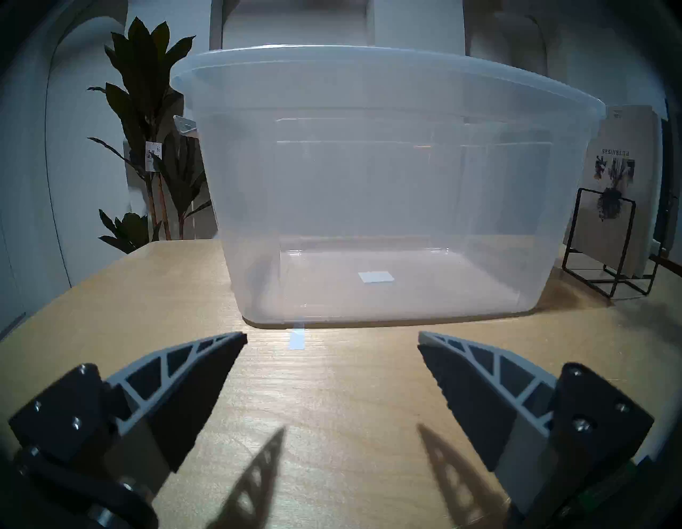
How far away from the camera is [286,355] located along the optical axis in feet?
0.71

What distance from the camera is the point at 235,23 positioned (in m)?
1.16

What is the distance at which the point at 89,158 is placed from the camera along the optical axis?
1.25 metres

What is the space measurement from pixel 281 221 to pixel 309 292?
7.1 cm

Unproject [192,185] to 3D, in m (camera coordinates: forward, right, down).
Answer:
(1.146, -0.664, -0.360)

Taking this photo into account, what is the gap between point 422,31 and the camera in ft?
3.65

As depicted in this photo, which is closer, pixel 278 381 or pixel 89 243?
pixel 278 381

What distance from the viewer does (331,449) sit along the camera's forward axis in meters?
0.14

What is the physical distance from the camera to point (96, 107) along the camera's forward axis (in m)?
1.16

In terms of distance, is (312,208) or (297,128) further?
(312,208)

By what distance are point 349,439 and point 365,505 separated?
40mm

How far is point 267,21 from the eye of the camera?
3.850 ft

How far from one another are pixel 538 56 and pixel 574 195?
208.4cm

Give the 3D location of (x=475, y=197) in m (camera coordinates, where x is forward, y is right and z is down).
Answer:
(0.208, 0.117, -0.054)

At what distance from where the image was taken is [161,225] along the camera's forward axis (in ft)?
3.85

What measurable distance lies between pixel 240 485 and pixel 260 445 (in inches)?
1.02

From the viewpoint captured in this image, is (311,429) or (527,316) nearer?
(311,429)
